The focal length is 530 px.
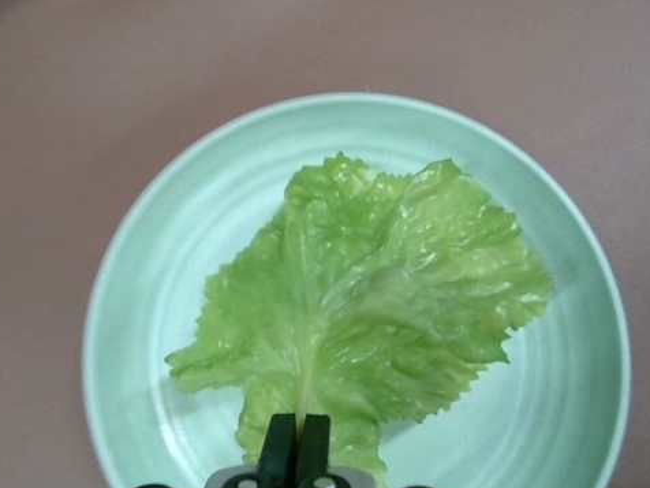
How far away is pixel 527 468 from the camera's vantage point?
0.631 ft

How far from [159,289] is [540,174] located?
0.518ft

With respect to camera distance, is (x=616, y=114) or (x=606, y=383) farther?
(x=616, y=114)

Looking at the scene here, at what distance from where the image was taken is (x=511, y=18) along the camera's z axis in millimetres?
263

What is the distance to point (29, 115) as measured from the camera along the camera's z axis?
0.250m

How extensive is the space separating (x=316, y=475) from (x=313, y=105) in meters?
0.147

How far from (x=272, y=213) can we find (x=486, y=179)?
0.091 m

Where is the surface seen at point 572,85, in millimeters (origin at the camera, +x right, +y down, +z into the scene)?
(118, -75, 252)

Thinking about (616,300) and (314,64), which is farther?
(314,64)

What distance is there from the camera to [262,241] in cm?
19.9

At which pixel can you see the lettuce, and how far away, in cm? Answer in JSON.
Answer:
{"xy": [370, 301], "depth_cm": 18.0}

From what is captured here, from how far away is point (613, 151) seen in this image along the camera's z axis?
0.791ft

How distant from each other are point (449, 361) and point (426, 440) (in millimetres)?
41

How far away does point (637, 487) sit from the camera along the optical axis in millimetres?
198

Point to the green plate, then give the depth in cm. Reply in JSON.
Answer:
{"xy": [157, 254], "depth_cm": 21.3}

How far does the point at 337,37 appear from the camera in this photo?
0.261 metres

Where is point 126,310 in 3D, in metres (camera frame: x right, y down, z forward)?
(-0.076, 0.026, 0.202)

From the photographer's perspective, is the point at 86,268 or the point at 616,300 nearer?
the point at 616,300

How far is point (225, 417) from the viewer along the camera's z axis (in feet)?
0.653
